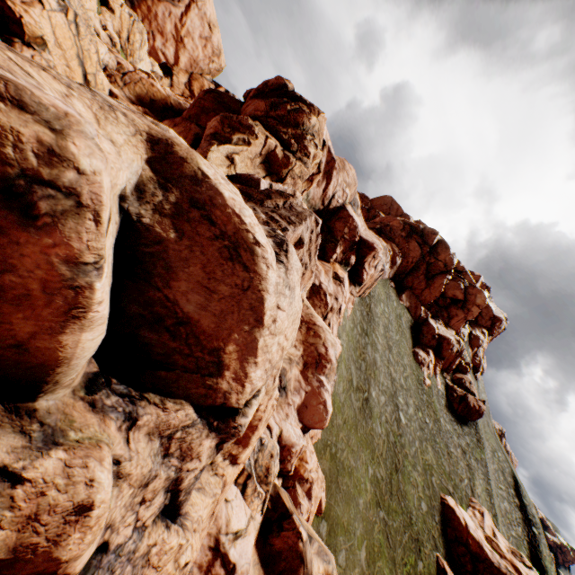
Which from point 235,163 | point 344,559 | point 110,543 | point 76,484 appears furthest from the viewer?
point 344,559

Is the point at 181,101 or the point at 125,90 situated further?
the point at 181,101

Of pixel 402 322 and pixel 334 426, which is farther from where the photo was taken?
pixel 402 322

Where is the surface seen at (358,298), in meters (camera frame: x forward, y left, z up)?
(33.34, -8.18, -1.30)

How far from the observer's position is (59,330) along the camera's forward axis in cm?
276

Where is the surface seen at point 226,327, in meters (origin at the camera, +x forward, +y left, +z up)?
(4.61, 0.97, -0.64)

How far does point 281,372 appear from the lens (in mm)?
14945

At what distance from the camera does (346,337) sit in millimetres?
27609

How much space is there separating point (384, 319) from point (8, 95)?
40.3 meters

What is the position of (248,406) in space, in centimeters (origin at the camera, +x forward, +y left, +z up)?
(494, 67, -205)

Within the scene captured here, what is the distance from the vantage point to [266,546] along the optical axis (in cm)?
1146

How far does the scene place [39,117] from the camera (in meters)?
2.25

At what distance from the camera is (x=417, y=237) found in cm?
4934

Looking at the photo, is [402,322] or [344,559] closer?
[344,559]

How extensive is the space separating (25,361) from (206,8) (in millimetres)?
76665

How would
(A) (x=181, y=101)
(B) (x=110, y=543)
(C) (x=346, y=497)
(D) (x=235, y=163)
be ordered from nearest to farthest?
(B) (x=110, y=543) → (D) (x=235, y=163) → (C) (x=346, y=497) → (A) (x=181, y=101)

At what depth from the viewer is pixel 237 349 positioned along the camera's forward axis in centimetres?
468

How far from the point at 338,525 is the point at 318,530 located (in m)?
2.34

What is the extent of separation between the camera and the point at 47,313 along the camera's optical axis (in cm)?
265

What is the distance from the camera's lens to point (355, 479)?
2331 centimetres

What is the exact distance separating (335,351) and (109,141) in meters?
16.7

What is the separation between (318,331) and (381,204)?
185ft

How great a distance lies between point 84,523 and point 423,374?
49521mm
